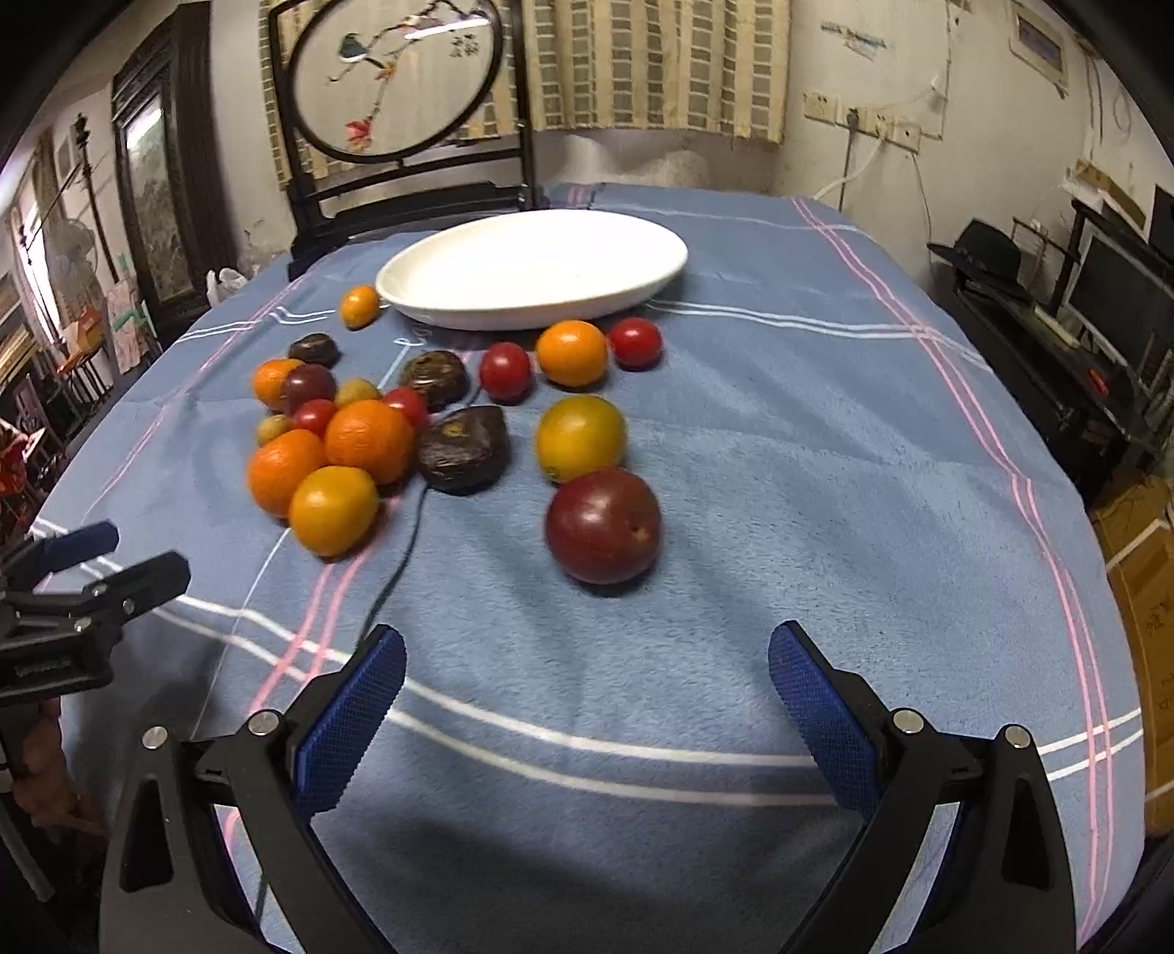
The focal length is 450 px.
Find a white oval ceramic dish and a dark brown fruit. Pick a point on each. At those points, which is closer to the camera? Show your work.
White oval ceramic dish: pixel (519, 269), depth ≈ 36.8 cm
Dark brown fruit: pixel (605, 514), depth ≈ 14.7 cm
Compare the depths: 14.7 < 36.8
Closer: dark brown fruit
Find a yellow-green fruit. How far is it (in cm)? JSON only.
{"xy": [356, 389], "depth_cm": 22.7}
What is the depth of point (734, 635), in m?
0.149
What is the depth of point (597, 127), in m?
0.806
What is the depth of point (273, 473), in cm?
17.0
